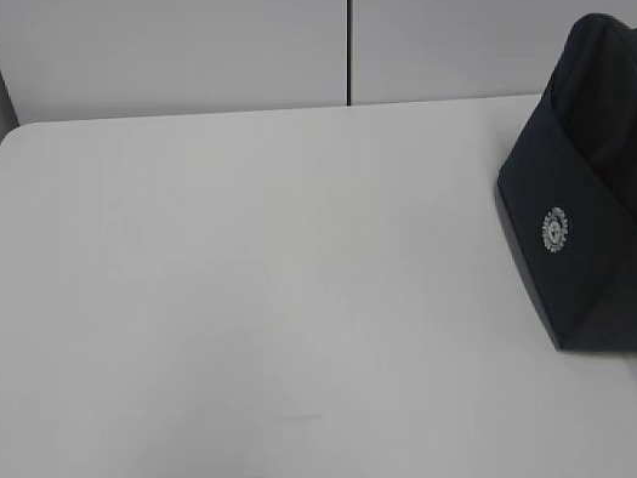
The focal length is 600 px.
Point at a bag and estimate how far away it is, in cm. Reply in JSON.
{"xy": [621, 225], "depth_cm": 36.8}
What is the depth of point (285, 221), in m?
0.55
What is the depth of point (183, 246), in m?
0.52
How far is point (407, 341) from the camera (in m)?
0.45
